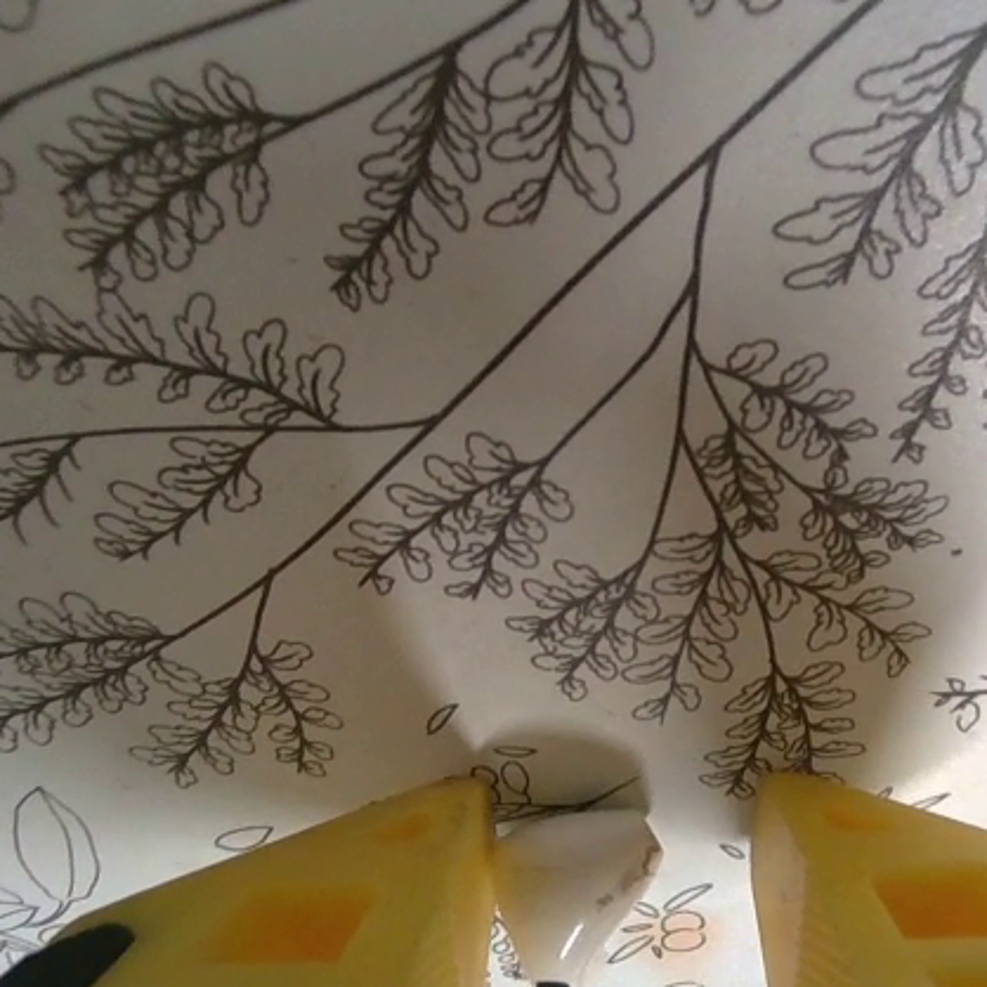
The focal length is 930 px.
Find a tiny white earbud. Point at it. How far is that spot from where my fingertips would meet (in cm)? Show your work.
Where the fingertips would meet: at (623, 815), depth ≈ 9.3 cm
Tiny white earbud: at (570, 872), depth ≈ 8.8 cm
Forward = object depth - fingertip depth = 8.8 - 9.3 = -0.5 cm
Right of the fingertips ≈ -0.5 cm
Down from the fingertips ≈ 0.3 cm
Straight-line distance = √(forward² + right² + down²) = √((-0.5)² + (-0.5)² + 0.3²) = 0.8 cm
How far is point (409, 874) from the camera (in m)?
0.070
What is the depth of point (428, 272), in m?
0.060
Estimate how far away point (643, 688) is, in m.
0.083
